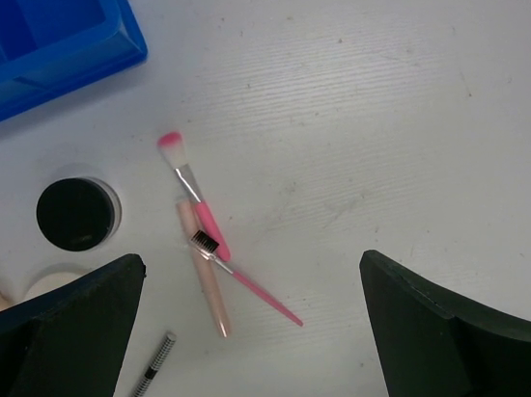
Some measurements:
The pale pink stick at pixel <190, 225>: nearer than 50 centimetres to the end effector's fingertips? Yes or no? yes
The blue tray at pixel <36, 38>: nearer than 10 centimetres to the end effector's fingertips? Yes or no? no
